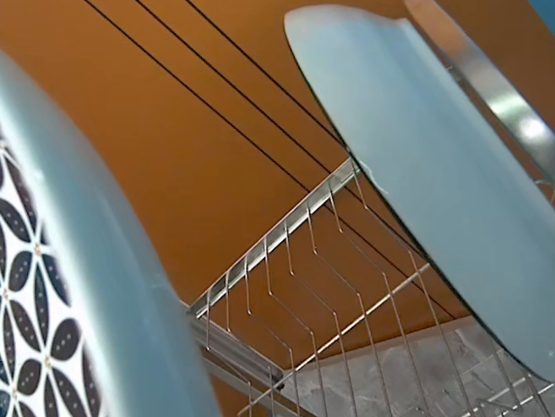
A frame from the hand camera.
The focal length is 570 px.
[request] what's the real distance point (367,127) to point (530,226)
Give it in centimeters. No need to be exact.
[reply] 7 centimeters
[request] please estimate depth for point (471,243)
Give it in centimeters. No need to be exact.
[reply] 20 centimeters
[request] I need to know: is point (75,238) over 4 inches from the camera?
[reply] no
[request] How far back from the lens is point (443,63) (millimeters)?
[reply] 249 millimeters
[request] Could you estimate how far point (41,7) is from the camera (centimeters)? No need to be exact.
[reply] 51 centimeters
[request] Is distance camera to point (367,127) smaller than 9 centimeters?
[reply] no
